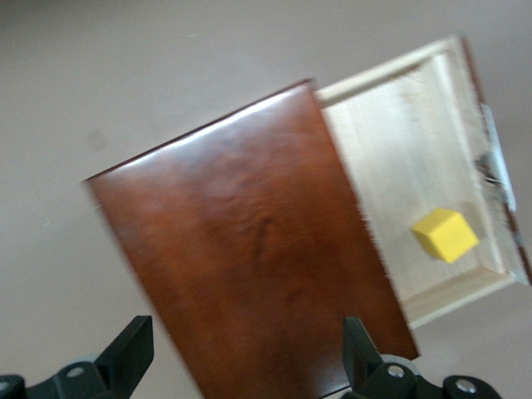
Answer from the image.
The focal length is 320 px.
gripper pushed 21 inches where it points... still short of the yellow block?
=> no
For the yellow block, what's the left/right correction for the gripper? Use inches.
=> 9.1 inches to the right
